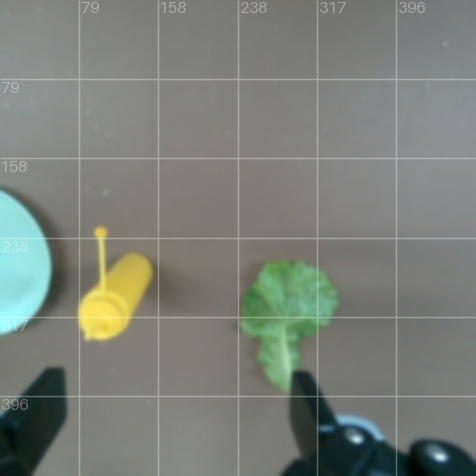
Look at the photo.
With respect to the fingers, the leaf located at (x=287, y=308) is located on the right.
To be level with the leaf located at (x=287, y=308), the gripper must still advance 30 cm.
